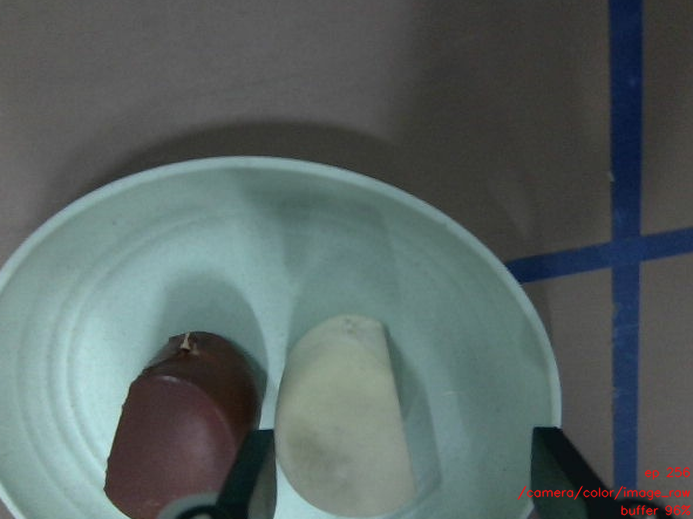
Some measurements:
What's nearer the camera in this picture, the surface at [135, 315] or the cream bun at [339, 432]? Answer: The cream bun at [339, 432].
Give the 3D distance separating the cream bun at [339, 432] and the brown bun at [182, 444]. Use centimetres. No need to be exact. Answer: 5 cm.
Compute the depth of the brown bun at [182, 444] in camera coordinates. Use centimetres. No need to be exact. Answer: 17 cm.
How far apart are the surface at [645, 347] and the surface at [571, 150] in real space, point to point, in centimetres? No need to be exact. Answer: 8 cm.
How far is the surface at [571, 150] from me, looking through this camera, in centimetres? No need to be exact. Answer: 17 cm.
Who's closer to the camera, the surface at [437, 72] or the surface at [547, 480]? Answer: The surface at [547, 480].
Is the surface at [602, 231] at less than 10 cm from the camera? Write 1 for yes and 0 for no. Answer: 0
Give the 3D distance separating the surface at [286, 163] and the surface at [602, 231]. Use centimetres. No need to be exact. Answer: 11 cm.
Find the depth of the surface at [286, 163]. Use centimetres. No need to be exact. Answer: 15 cm.
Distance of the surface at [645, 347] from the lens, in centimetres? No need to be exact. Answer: 20 cm.
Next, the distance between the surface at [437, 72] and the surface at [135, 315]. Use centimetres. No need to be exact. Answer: 13 cm.
